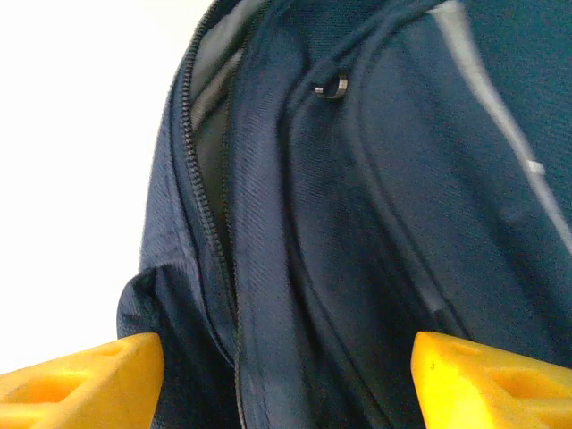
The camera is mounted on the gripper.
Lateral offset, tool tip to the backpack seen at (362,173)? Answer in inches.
Estimate: 1 in right.
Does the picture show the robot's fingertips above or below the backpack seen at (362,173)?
The robot's fingertips appear below the backpack seen at (362,173) in the picture.
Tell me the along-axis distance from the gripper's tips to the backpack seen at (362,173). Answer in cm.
The backpack seen at (362,173) is 6 cm ahead.
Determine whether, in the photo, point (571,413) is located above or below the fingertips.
In the photo, point (571,413) is below the fingertips.
